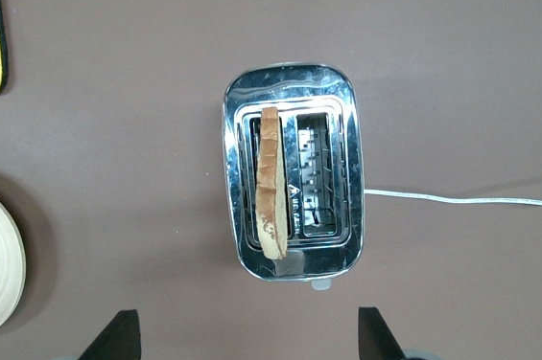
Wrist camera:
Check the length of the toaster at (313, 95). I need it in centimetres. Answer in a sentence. Taking its longest dimension, the toaster at (313, 95) measures about 25 cm.
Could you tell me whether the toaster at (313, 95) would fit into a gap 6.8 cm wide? No.
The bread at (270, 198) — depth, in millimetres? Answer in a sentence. In this image, the depth of the bread at (270, 198) is roughly 337 mm.
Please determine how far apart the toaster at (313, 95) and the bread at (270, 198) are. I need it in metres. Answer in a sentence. Measured in 3D, the distance from the toaster at (313, 95) to the bread at (270, 198) is 0.14 m.
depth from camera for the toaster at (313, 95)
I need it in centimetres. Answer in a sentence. The camera sees the toaster at (313, 95) at a depth of 40 cm.
